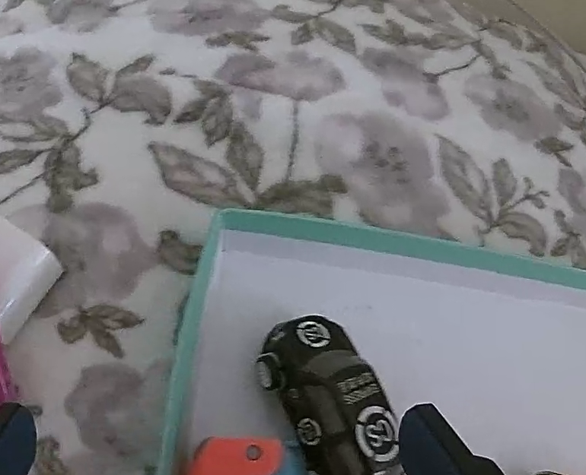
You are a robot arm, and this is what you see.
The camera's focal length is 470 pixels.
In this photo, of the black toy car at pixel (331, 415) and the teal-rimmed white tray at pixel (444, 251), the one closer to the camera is the black toy car.
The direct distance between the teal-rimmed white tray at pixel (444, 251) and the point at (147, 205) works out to 13.5 cm.
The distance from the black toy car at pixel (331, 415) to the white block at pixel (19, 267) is 13.0 cm.
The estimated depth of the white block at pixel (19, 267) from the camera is 16.0 cm.
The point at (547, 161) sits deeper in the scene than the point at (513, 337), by 6.7 cm.
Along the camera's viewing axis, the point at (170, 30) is 27.1 cm out.
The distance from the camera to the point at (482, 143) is 26.7 cm.
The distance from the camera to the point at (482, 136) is 27.0 cm.
